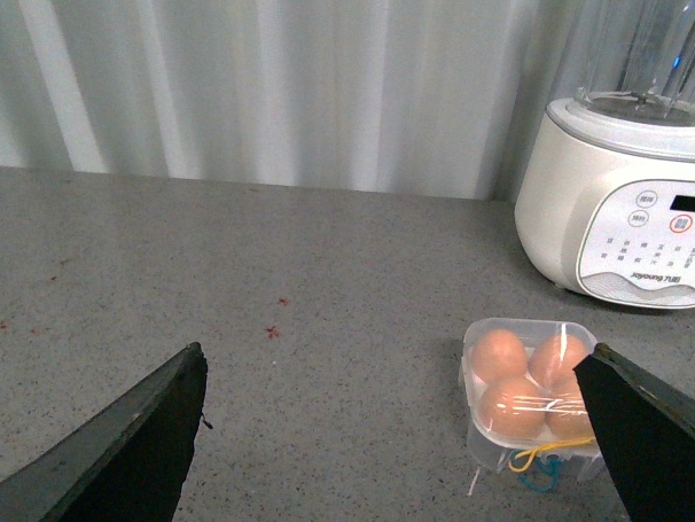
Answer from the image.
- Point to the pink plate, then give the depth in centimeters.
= no pink plate visible
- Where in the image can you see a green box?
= not visible
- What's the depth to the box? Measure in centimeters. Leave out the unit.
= 30.4
